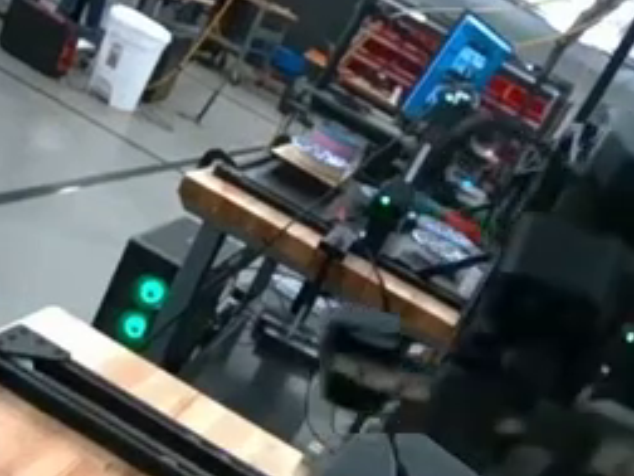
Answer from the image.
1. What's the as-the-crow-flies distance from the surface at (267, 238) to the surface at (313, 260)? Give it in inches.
4.2 in
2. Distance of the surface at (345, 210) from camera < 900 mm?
No
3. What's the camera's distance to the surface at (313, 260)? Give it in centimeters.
169.2 cm
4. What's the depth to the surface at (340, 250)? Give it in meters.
1.723 m
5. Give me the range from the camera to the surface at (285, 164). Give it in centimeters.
218.8 cm
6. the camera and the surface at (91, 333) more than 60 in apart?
No
